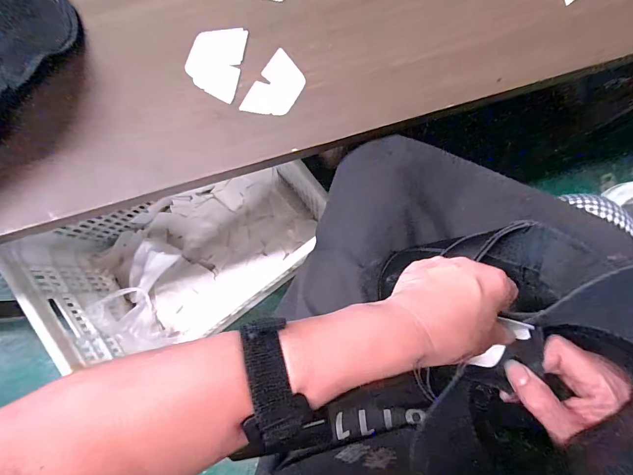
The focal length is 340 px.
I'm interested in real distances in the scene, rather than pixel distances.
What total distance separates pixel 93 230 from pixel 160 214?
5.45 inches

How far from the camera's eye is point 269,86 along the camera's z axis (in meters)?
0.397

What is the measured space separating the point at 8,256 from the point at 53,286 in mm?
86

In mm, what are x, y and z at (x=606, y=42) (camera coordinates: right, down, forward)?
(343, -231, 406)

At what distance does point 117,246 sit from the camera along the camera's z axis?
0.782 metres

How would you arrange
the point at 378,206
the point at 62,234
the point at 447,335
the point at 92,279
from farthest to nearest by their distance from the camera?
the point at 92,279 → the point at 62,234 → the point at 378,206 → the point at 447,335

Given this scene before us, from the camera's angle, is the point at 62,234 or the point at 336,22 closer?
the point at 336,22

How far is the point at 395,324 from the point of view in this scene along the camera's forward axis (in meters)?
0.207

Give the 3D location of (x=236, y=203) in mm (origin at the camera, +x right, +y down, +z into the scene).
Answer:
(-189, -80, 807)

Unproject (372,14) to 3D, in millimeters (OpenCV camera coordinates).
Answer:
(67, -268, 413)

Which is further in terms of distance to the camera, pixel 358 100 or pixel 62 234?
pixel 62 234

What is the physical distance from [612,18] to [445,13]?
199mm

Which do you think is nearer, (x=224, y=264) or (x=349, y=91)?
(x=349, y=91)

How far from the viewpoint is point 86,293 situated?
665 millimetres

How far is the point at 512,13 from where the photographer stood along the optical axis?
1.320 feet

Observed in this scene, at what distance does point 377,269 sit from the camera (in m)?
0.387

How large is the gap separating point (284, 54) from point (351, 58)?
0.078 meters

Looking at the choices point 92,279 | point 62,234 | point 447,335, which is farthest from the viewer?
point 92,279

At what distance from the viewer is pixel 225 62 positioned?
39.9 cm

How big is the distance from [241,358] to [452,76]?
1.250 feet

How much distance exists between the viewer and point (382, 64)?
0.401 meters

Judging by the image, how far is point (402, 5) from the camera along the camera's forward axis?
1.373ft

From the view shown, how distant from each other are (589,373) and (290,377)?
0.202m
